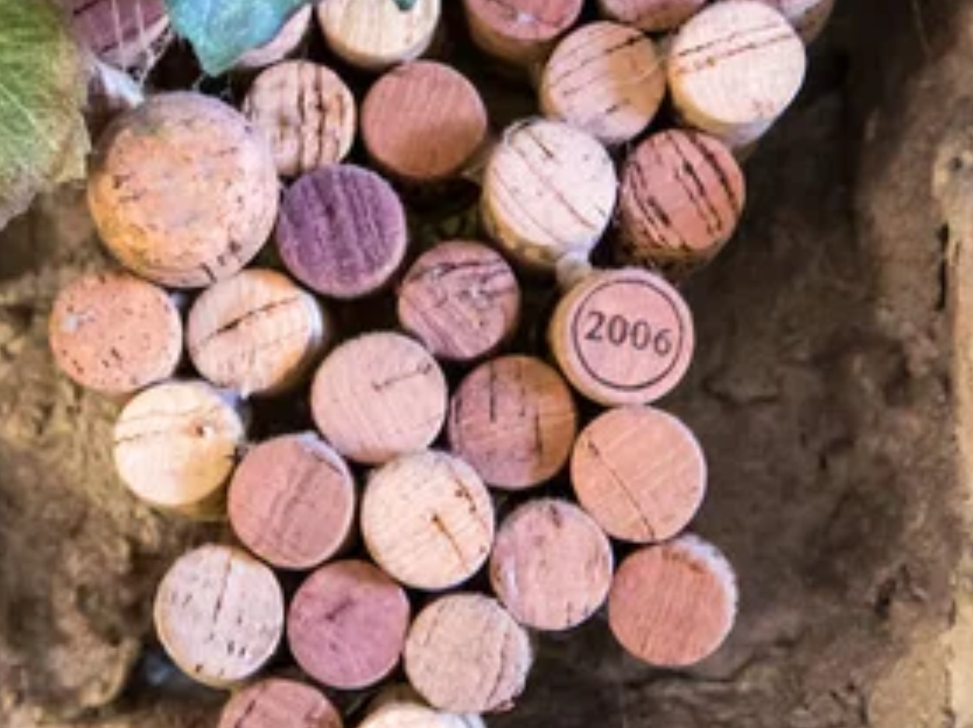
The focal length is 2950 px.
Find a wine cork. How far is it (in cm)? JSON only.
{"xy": [183, 190], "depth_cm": 53.4}
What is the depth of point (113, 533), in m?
0.593
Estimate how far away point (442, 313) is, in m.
0.549
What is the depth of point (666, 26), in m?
0.559
